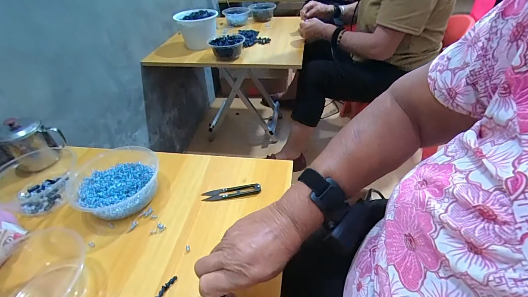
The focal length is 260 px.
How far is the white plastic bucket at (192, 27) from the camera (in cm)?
101.3
